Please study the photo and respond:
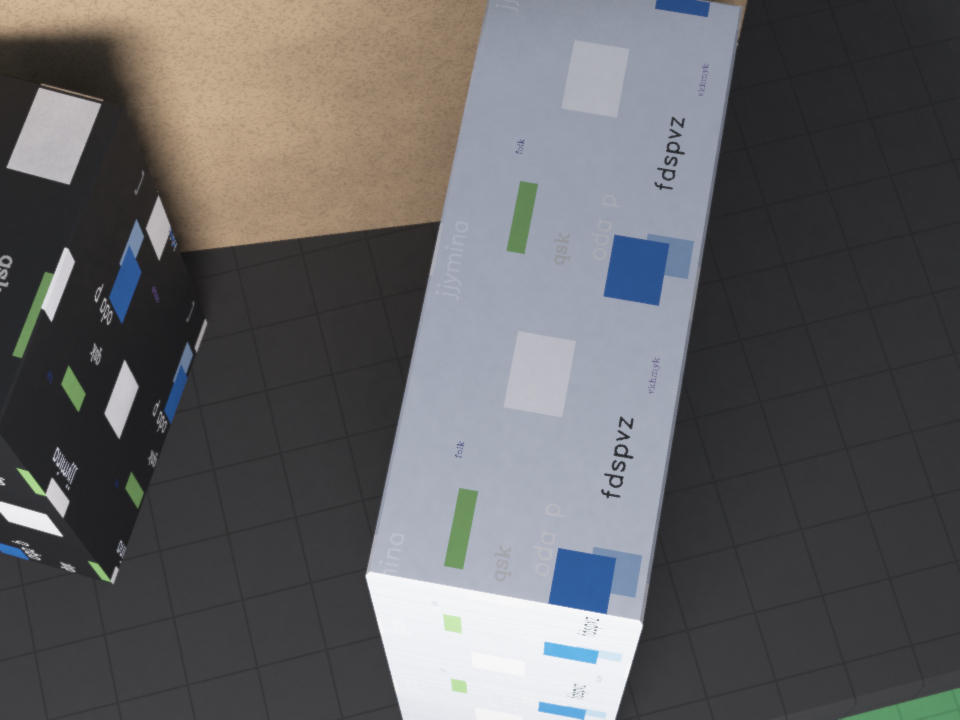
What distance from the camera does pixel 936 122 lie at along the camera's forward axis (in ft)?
2.434

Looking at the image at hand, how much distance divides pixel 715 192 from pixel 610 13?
8.67 inches

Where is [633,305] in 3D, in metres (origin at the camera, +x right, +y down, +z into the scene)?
(0.037, -0.013, 0.493)

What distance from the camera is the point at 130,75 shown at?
60.3cm

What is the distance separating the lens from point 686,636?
678mm

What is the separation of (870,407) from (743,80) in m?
0.132

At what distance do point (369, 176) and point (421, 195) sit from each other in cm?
2.6

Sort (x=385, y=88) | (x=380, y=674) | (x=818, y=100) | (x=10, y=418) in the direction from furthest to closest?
(x=818, y=100) → (x=380, y=674) → (x=385, y=88) → (x=10, y=418)

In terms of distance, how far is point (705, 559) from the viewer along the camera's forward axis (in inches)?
27.05

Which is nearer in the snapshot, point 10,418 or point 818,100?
point 10,418

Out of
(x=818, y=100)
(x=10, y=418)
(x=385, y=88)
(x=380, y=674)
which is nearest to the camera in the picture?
(x=10, y=418)

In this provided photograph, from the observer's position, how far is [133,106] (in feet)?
2.039

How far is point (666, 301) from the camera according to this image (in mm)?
494

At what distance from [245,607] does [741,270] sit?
0.210 meters

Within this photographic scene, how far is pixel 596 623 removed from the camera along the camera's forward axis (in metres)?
0.474

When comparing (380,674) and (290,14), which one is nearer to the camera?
(290,14)

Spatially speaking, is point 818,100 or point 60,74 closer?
point 60,74

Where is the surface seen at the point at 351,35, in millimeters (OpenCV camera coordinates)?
(-38, -95, 598)

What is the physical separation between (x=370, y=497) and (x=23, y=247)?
0.620ft

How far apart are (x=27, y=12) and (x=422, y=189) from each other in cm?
17.9

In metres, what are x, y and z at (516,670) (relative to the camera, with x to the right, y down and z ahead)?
(0.010, 0.083, 0.543)

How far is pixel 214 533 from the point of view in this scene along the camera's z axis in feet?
2.270

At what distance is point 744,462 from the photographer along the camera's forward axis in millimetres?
699
